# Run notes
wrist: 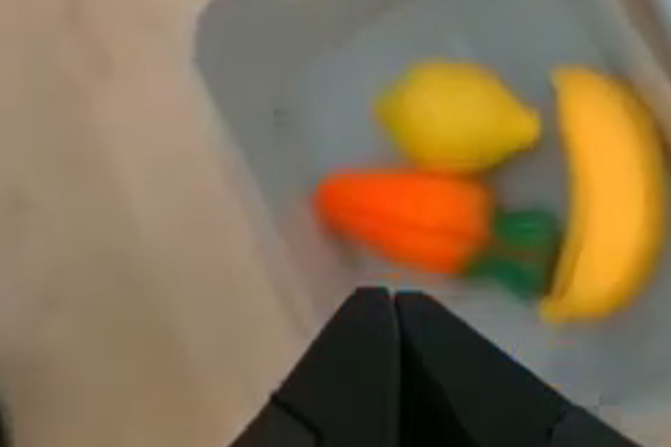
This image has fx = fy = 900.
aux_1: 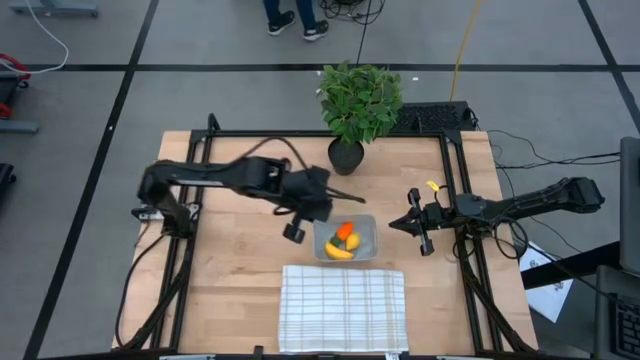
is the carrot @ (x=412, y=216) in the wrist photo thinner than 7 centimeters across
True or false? true
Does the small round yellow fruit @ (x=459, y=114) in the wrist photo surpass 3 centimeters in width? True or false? true
